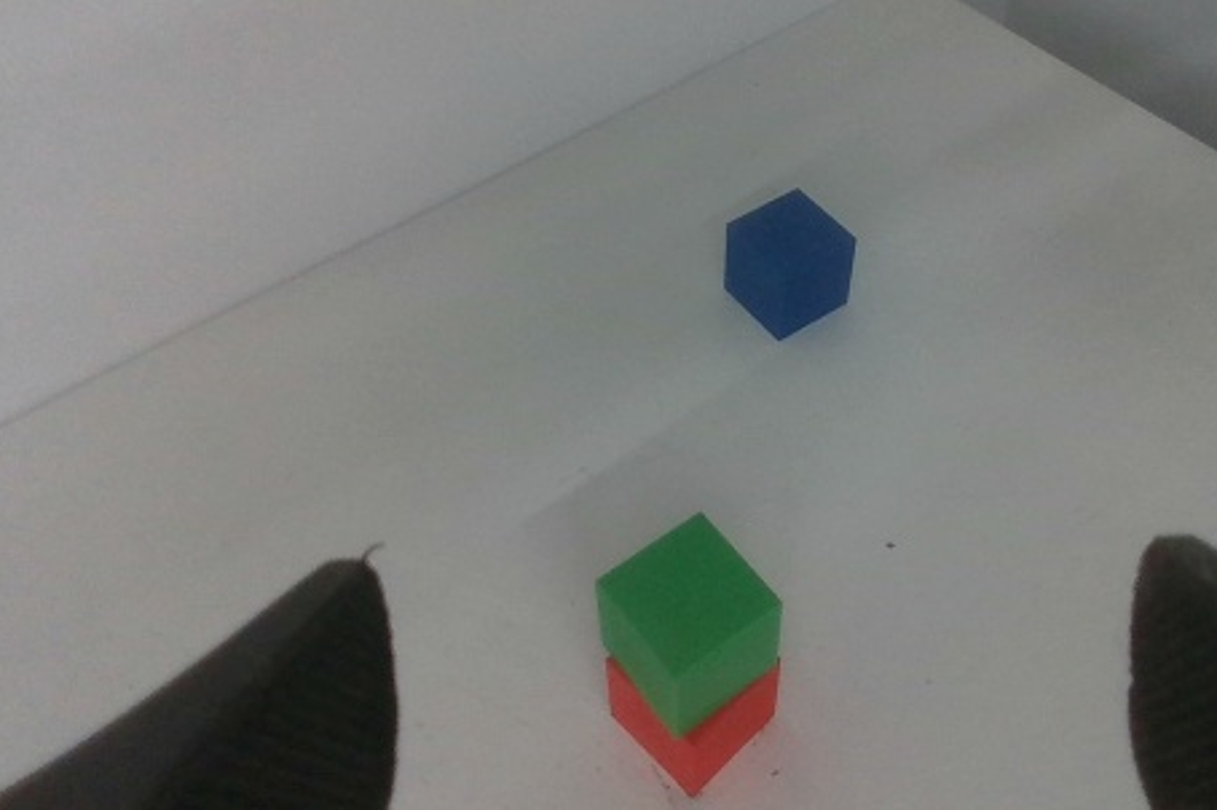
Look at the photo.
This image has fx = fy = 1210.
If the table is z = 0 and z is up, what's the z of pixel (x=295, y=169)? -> 67 mm
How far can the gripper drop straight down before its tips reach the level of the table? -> 394 mm
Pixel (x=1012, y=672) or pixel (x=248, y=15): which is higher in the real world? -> pixel (x=248, y=15)
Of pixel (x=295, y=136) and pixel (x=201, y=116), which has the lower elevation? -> pixel (x=295, y=136)
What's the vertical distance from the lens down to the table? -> 503 mm
